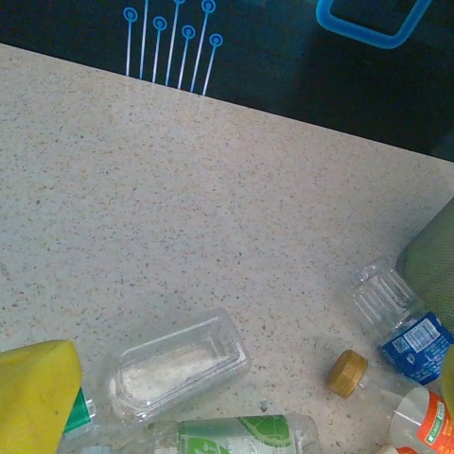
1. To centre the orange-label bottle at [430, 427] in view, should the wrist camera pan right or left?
Right
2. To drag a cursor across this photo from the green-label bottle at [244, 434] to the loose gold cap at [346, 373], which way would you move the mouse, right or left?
Right
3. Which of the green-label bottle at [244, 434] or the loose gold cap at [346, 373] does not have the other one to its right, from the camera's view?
The loose gold cap
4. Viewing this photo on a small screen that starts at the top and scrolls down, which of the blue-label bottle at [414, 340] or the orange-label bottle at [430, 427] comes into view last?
The orange-label bottle
